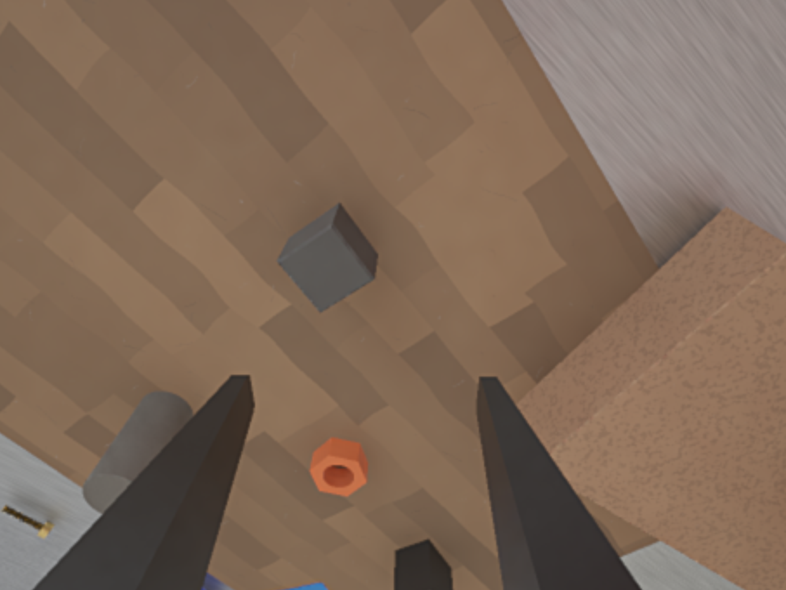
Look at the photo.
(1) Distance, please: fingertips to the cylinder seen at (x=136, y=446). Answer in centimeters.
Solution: The fingertips are 18.2 centimeters from the cylinder seen at (x=136, y=446).
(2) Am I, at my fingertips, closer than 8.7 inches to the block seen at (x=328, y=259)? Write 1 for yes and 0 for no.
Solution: 1
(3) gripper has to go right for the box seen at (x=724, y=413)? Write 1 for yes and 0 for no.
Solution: 1
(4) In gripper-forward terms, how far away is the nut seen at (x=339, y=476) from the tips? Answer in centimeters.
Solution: About 11.8 centimeters.
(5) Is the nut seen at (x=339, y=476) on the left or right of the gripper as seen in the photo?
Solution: The nut seen at (x=339, y=476)? left.
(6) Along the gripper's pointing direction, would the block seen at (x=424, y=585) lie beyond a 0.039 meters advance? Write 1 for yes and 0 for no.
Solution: 1
